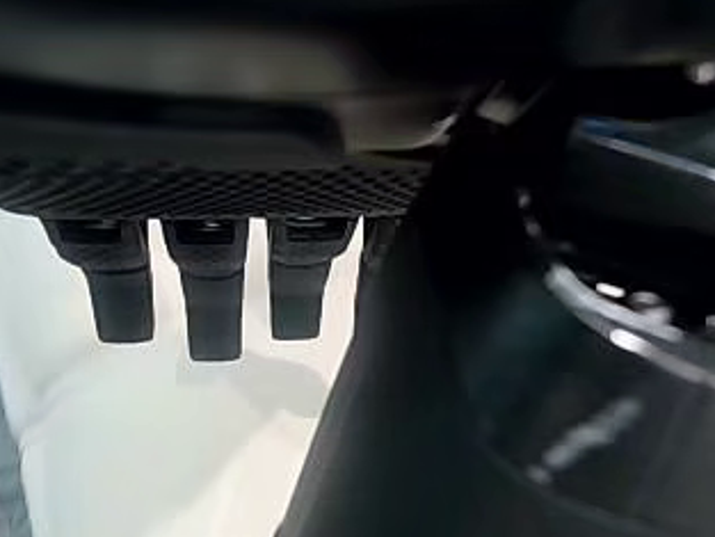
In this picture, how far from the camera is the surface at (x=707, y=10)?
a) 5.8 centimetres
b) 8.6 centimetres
a
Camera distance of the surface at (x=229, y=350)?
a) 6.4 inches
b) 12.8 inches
a
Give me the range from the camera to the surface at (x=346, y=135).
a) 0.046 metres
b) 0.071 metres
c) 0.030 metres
b
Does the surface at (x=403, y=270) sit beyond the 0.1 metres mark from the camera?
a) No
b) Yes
a
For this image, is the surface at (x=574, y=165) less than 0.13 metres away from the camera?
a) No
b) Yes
b
